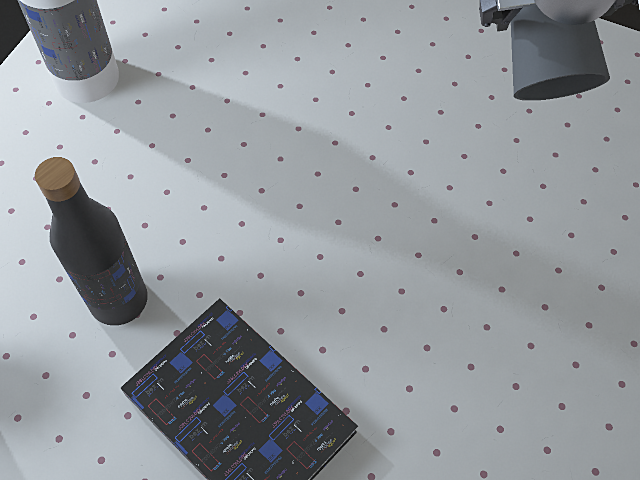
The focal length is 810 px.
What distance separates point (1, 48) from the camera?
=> 73.6 inches.
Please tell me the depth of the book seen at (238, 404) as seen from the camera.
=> 29.4 inches.
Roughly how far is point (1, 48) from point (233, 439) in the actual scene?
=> 57.2 inches.
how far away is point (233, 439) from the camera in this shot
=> 28.8 inches.
